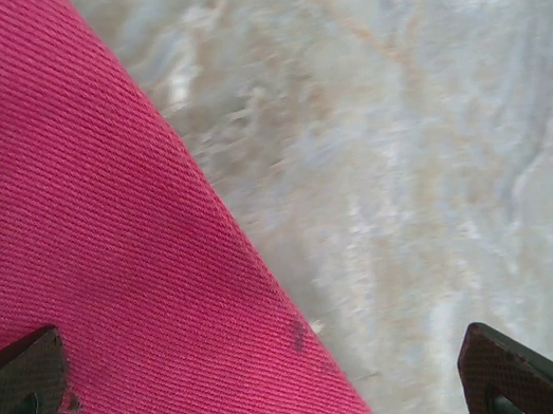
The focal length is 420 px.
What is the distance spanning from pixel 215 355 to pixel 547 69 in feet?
0.658

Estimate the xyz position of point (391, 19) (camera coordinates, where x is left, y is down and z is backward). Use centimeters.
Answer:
(-4.2, -6.9, -15.4)

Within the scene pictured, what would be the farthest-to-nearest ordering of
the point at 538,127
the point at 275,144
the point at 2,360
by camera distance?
the point at 538,127, the point at 275,144, the point at 2,360

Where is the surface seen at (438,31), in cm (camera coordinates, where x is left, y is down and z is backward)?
(-6.4, -7.0, -16.6)

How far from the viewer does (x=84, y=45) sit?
0.101m

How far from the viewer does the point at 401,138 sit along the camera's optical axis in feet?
0.514

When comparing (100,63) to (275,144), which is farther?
(275,144)

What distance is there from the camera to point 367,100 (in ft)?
0.488

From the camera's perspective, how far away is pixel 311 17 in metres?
0.137

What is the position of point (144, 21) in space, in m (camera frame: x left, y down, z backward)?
(0.036, -0.051, -0.111)

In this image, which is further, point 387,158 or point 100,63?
point 387,158

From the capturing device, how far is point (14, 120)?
0.096 m

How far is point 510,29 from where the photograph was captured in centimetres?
18.8

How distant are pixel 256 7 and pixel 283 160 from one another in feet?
0.157

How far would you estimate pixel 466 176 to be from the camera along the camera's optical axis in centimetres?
17.5

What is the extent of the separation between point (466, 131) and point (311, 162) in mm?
78

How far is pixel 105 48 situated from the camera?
0.103m

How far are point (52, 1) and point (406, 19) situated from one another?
12.2 cm

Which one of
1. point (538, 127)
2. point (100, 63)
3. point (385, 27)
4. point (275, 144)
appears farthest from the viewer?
point (538, 127)

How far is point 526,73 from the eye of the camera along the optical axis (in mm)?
194

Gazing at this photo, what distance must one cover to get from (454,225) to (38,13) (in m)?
0.159

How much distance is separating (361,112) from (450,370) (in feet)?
0.362
